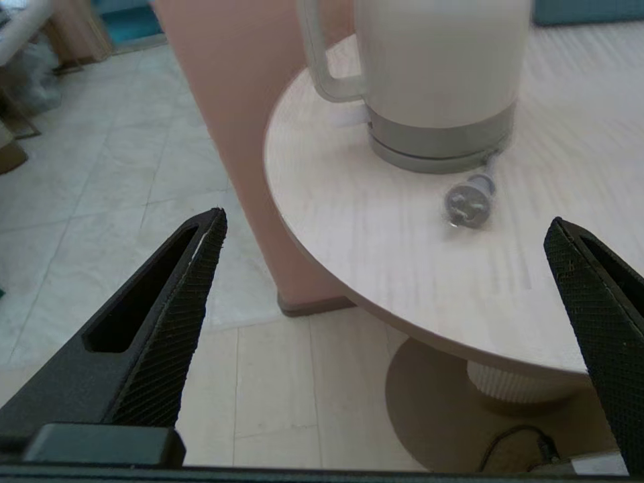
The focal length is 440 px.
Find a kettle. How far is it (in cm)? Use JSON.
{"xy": [439, 74], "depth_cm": 32.5}
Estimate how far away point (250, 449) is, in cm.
101.8
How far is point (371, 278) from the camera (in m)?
0.331
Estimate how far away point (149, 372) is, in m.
0.079
